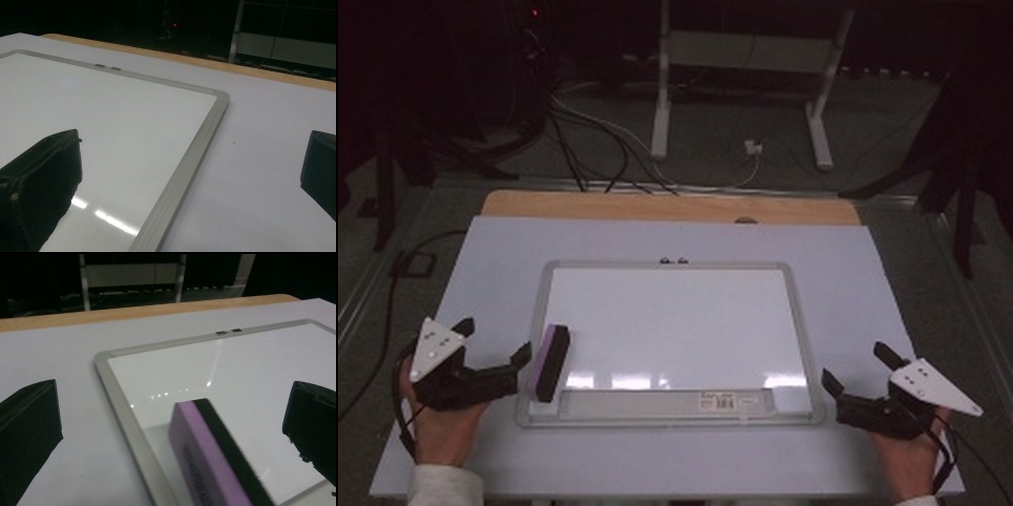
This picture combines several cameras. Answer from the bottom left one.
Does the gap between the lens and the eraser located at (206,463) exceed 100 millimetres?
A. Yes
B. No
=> A.
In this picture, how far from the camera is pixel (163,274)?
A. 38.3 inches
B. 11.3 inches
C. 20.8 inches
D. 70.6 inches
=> D.
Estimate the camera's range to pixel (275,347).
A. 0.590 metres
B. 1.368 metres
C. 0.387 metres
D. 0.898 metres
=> C.
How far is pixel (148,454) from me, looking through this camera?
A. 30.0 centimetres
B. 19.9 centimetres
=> B.
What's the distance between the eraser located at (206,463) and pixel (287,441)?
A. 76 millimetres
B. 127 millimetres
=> B.
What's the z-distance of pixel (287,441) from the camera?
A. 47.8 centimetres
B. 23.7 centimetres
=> B.
